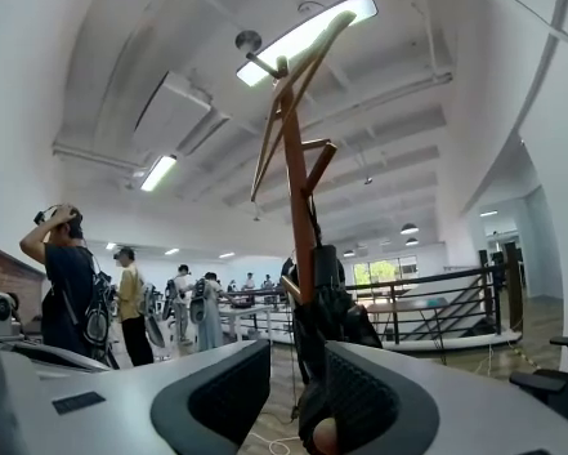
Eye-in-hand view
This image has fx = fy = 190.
closer to viewer the coat stand @ (299, 186) vs the umbrella @ (322, 289): the umbrella
the spot at (296, 210) distance from viewpoint: 29.7 centimetres
front-most of the spot at (363, 258), the spot at (294, 133): the spot at (294, 133)
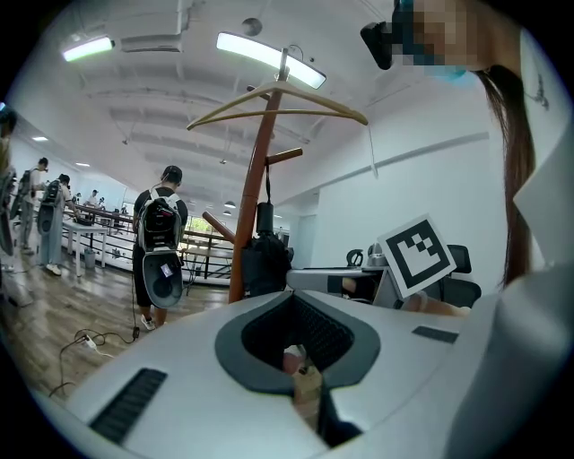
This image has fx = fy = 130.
closer to viewer the umbrella @ (261, 260) vs the spot at (191, 119): the umbrella @ (261, 260)
the pole @ (256, 178) distance from viewpoint: 25.7 centimetres
front-most of the spot at (210, 295), the spot at (246, 251): the spot at (246, 251)
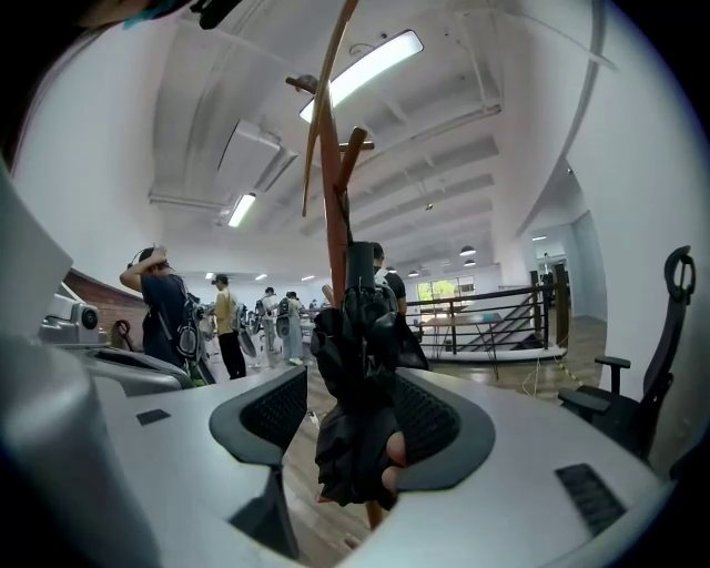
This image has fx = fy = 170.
closer to viewer the spot at (437, 356) vs the spot at (254, 176): the spot at (254, 176)
the umbrella @ (355, 376) distance from viewpoint: 13.4 centimetres
front-most of the spot at (277, 234), the spot at (336, 193): the spot at (336, 193)
